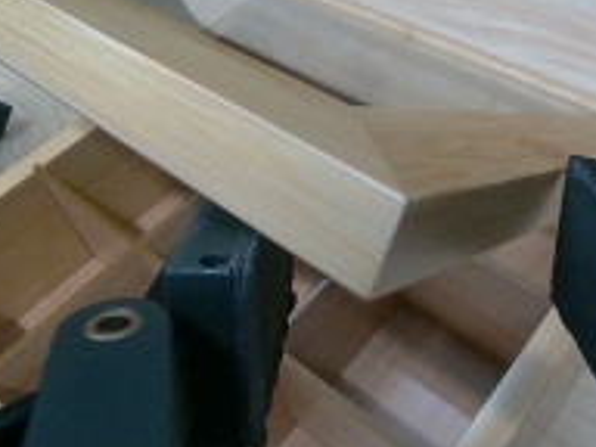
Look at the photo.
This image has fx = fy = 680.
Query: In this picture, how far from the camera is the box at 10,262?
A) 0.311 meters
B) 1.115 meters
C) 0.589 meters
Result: A
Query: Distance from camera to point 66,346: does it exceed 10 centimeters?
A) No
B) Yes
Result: A
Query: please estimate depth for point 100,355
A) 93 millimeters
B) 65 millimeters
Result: B
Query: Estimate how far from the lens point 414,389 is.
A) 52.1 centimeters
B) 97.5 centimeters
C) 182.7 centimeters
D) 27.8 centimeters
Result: D
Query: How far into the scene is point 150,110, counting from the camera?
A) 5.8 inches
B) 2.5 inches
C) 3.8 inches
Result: C
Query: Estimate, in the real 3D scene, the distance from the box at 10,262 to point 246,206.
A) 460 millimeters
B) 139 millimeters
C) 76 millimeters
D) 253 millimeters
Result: D
